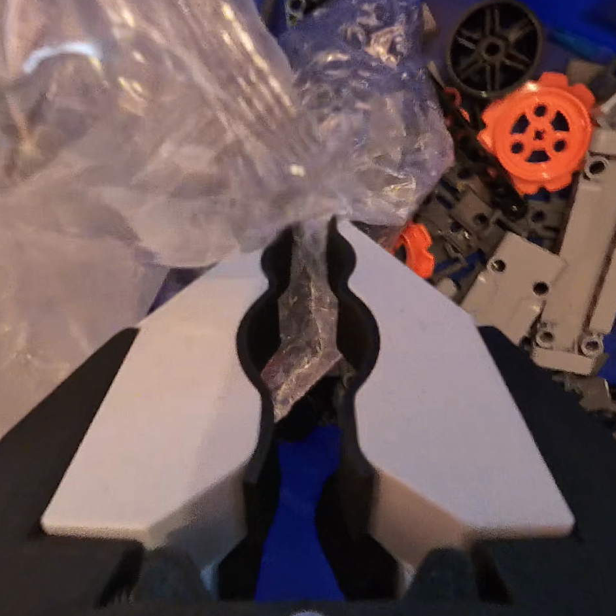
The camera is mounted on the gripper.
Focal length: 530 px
What is the distance between the surface at [278, 260] and the surface at [151, 410], measured point to point?
=> ~50 millimetres
How far does the surface at [151, 410] lie from the point of view of this shot?
=> ~79 millimetres
Work out which of the surface at [278, 260] and the surface at [314, 452] is closer to the camera.
=> the surface at [278, 260]
